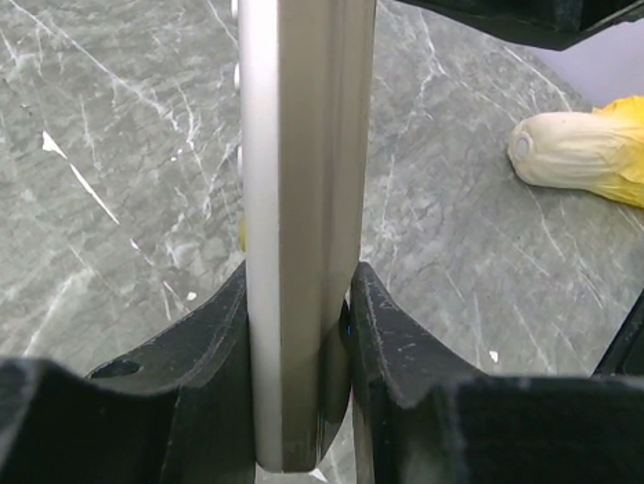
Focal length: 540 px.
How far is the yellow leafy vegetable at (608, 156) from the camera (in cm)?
58.5
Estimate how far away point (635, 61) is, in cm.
70.0
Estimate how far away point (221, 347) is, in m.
0.086
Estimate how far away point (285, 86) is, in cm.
8.1
